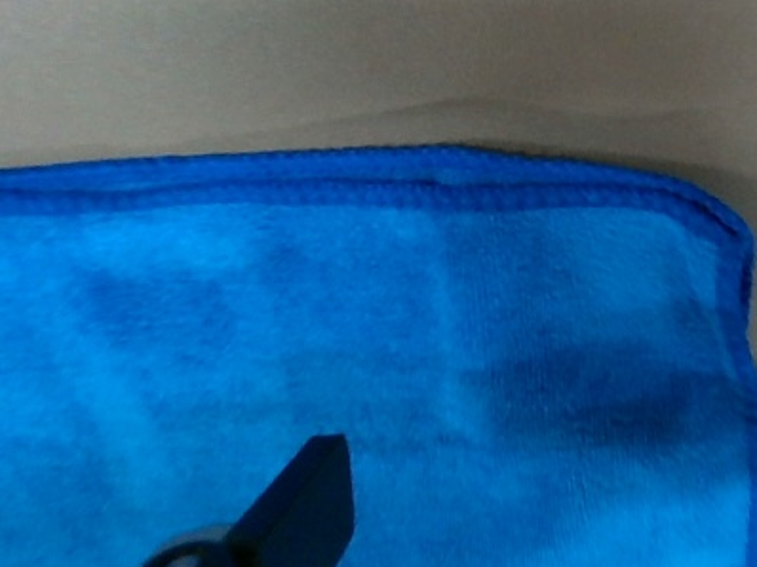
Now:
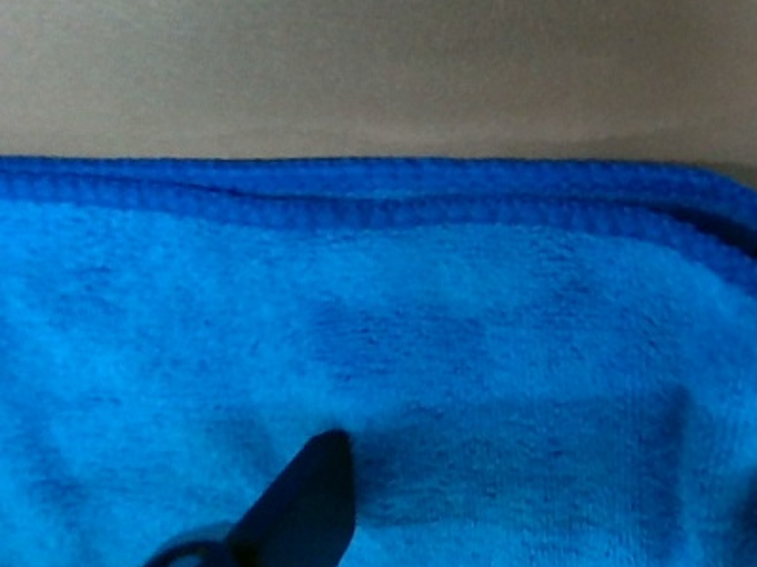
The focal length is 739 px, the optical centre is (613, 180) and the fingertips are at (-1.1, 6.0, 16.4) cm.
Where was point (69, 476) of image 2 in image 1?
out of view
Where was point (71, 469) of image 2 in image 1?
out of view
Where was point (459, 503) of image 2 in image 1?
[230, 432]
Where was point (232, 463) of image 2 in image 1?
[45, 413]
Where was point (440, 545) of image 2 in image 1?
[221, 469]
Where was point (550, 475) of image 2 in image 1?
[294, 403]
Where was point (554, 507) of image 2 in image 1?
[303, 427]
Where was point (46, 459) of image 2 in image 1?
out of view
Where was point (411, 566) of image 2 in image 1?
[201, 488]
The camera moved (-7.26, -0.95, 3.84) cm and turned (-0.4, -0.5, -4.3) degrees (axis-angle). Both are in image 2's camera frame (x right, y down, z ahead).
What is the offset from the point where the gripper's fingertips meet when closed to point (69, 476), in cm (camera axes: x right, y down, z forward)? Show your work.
Same point in image 1: out of view, so can't triangulate
Depth ~ 15.1 cm
Right of the camera ~ -11.3 cm
Down from the camera ~ 6.1 cm
From the fingertips = (right, down, depth) - fingertips = (-11.3, 6.1, 15.1) - (-1.1, 6.0, 16.4) = (-10.2, 0.1, -1.3) cm
Between the fingers? no
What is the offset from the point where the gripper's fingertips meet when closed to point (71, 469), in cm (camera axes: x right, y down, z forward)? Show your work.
Same point in image 1: out of view, so can't triangulate
Depth ~ 15.0 cm
Right of the camera ~ -11.2 cm
Down from the camera ~ 5.9 cm
From the fingertips = (right, down, depth) - fingertips = (-11.2, 5.9, 15.0) - (-1.1, 6.0, 16.4) = (-10.1, -0.1, -1.4) cm
Between the fingers? no
